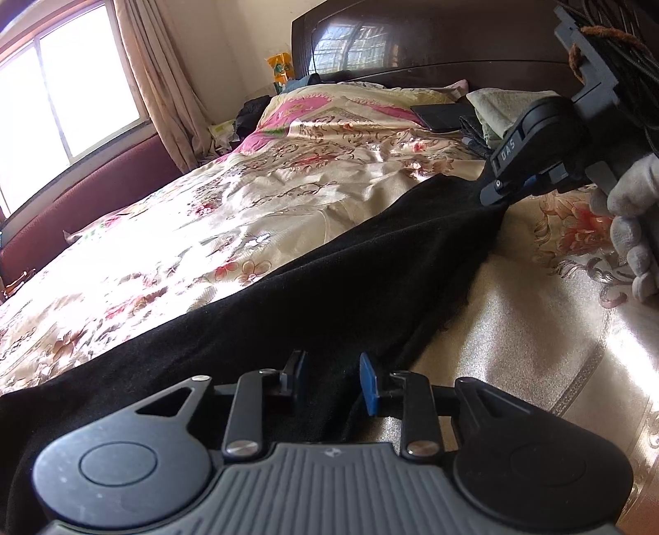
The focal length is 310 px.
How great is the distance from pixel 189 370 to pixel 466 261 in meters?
0.206

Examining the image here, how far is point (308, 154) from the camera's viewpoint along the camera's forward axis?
676 mm

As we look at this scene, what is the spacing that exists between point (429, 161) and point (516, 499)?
481 mm

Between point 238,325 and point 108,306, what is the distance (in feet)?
1.000

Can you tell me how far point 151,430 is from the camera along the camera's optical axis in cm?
5.9

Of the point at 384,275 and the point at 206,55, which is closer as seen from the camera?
the point at 384,275

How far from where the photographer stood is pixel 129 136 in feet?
5.390

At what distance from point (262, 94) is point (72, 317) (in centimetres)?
198.5

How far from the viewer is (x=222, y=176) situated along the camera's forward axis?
0.720 metres

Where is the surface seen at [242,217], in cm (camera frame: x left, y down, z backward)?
(14.4, -11.1, -47.4)

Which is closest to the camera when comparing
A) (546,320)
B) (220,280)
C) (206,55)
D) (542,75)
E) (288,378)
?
(288,378)

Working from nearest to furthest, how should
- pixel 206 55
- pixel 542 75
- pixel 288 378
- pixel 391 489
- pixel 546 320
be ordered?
pixel 391 489 < pixel 288 378 < pixel 546 320 < pixel 542 75 < pixel 206 55

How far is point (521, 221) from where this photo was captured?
25.7cm

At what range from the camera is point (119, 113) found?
1606 mm

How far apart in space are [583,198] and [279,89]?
1839mm

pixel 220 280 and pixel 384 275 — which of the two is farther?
pixel 220 280

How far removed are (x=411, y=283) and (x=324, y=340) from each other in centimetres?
6.8

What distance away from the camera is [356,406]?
0.506 feet

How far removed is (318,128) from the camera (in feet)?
2.362

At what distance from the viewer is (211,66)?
5.594 feet

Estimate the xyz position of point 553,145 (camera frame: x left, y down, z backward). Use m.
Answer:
(-0.139, -0.088, -0.141)

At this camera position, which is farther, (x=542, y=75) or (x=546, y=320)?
(x=542, y=75)

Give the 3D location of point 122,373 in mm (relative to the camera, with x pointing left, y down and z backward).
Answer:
(143, 60, -170)
